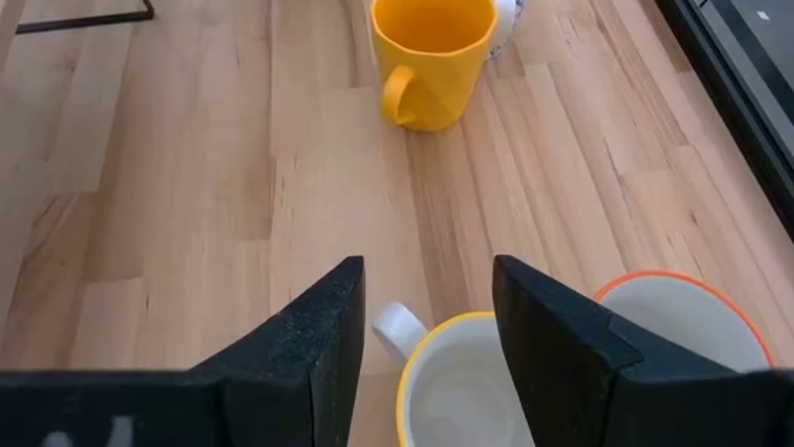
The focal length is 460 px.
With respect to the fingers, the yellow-rimmed white mug at <458, 403> is located on the right.
With respect to the fingers, the orange-rimmed white mug at <665, 299> is located on the right.
The end-effector-frame vertical offset from the gripper line to the yellow-rimmed white mug at <458, 403> comes out to 0.155 metres down.
